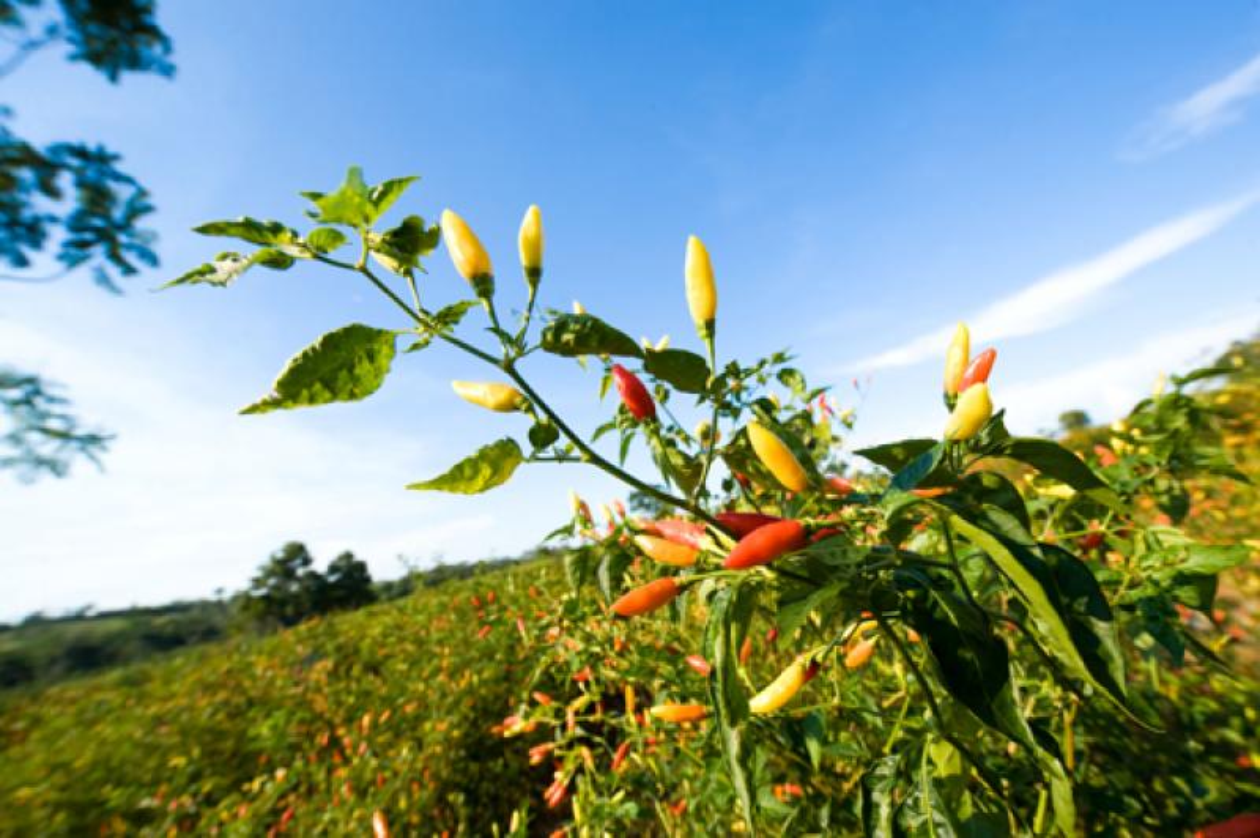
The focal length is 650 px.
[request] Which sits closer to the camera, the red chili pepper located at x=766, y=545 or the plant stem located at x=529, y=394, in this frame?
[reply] The red chili pepper
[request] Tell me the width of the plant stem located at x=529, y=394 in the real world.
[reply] 0.3 centimeters
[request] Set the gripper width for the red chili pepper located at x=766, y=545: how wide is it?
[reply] 1.1 centimeters
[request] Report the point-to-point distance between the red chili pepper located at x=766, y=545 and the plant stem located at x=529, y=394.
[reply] 10.4 centimeters
